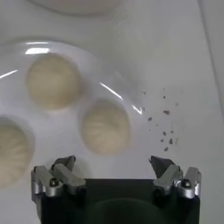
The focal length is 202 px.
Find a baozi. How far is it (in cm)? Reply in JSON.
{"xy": [104, 126], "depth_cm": 33.6}
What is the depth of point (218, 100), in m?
0.43
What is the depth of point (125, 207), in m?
0.13
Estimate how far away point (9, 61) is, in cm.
29.2
